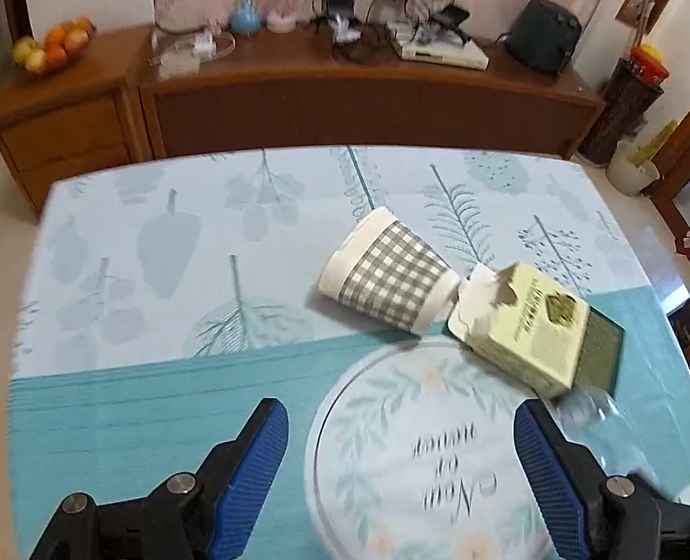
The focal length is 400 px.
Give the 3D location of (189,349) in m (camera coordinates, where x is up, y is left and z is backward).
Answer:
(-0.049, 0.115, -0.272)

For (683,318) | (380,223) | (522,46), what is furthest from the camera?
(522,46)

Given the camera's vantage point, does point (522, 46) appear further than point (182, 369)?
Yes

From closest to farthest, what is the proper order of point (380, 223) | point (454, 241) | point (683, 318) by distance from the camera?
point (380, 223)
point (454, 241)
point (683, 318)

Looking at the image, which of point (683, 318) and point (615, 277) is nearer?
point (615, 277)

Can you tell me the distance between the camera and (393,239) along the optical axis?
0.288 metres

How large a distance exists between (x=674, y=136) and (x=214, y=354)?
2.166m

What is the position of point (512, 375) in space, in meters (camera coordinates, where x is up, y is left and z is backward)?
(-0.075, -0.131, -0.286)

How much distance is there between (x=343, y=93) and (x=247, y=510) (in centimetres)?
124.3

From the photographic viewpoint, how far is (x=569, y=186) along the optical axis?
44.4cm

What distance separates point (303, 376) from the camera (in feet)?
0.897

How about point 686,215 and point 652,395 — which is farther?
point 686,215

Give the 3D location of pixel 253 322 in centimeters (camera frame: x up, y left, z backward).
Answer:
(-3.1, 6.9, -29.0)

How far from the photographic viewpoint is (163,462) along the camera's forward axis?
227 millimetres

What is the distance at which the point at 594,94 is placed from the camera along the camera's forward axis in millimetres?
1376

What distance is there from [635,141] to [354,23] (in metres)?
1.539

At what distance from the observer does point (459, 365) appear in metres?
0.291

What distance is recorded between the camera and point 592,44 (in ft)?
4.410

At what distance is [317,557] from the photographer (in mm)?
206

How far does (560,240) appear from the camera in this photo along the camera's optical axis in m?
0.385

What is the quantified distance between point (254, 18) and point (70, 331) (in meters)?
1.277

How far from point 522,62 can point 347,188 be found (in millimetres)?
1459

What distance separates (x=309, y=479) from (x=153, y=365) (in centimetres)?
13.7
